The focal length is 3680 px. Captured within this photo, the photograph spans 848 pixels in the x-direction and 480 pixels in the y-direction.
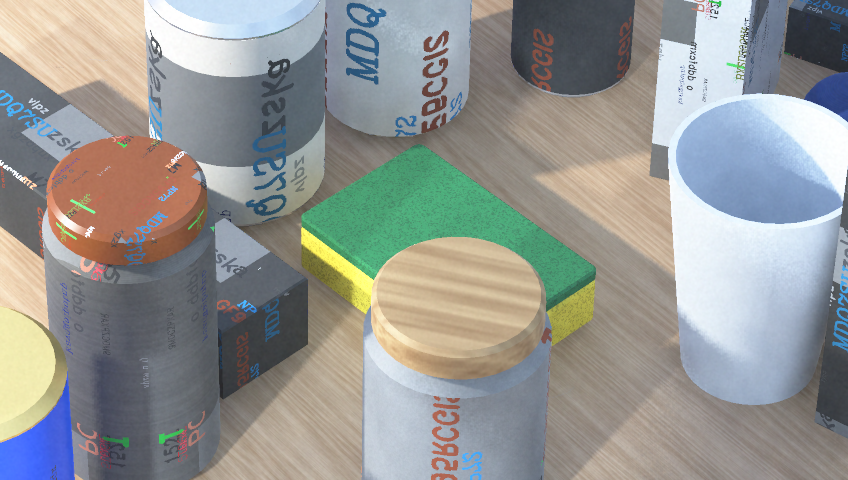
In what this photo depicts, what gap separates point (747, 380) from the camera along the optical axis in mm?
1465

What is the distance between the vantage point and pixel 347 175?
5.161ft

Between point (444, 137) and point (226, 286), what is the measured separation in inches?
6.55

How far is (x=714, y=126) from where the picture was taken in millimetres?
1452

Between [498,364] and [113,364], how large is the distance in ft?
0.480

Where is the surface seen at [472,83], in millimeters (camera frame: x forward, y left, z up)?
(1619, -21, 69)

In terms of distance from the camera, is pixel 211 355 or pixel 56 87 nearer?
pixel 211 355

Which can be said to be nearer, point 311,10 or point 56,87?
point 311,10

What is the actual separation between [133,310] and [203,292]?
31mm

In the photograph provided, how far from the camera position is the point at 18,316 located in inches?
53.06

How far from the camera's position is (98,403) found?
1396mm

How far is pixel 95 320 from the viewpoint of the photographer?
136.6 cm

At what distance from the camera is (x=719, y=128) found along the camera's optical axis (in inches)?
57.24

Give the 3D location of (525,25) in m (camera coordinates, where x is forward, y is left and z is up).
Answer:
(1.595, -0.044, 0.093)

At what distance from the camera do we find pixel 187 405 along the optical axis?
4.609 feet

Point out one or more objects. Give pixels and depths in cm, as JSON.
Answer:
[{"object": "cup", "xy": [751, 268], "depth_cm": 141.4}]

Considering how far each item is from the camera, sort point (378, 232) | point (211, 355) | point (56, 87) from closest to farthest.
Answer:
1. point (211, 355)
2. point (378, 232)
3. point (56, 87)

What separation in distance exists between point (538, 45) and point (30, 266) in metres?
0.243
